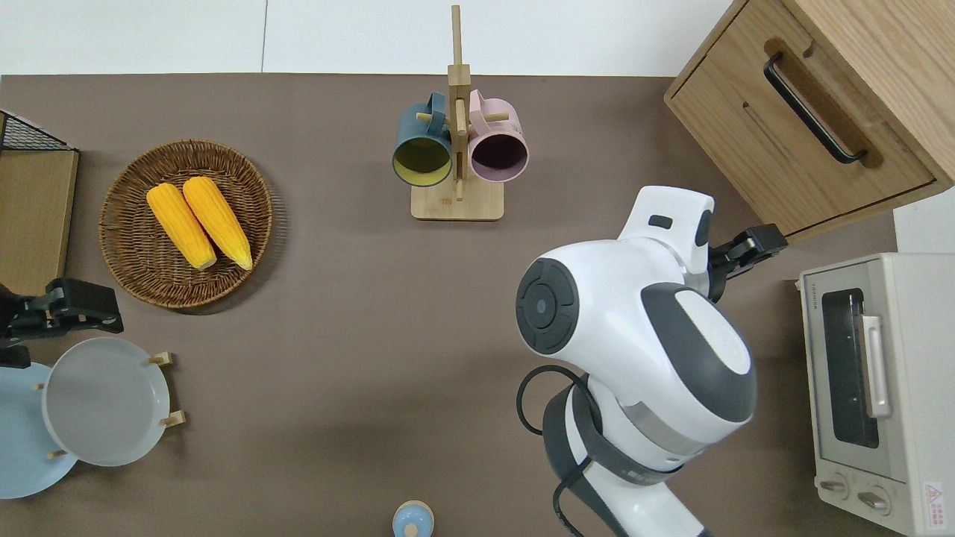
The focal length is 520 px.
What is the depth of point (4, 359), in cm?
48.4
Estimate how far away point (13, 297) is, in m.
0.412
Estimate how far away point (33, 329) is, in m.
0.438
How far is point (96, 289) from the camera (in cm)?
46.5
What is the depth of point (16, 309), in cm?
41.1
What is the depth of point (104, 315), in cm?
46.9
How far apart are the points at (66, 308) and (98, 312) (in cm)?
3.2
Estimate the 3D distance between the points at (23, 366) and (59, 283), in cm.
14.5
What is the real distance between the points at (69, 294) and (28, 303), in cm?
3.1
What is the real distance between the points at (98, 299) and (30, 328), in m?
0.053
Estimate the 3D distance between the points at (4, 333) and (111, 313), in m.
0.078
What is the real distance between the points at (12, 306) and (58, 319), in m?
0.056
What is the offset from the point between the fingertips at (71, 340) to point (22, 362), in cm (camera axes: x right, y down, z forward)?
-3.7, 1.9, -1.4
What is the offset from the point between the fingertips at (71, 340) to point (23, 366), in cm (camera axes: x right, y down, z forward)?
-3.5, 2.3, -1.5
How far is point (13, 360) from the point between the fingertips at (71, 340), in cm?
4.7
